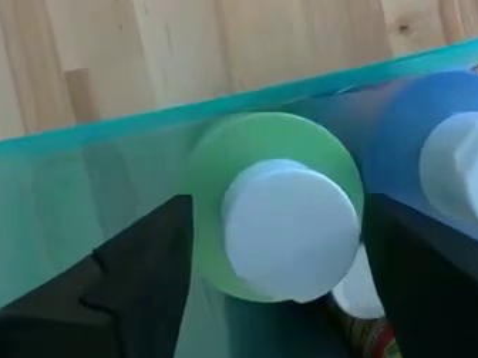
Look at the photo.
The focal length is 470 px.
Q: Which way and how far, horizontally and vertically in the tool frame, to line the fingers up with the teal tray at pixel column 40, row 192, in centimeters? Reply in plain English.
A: The alignment correction needed for the teal tray at pixel column 40, row 192 in the gripper frame is 11.9 cm to the left and 5.7 cm down.
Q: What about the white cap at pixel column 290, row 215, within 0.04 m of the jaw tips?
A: Yes
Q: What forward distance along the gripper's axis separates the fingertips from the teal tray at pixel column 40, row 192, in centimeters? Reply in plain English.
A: Depth-wise, along the approach, the teal tray at pixel column 40, row 192 lies in front of the fingers by 12.4 cm.
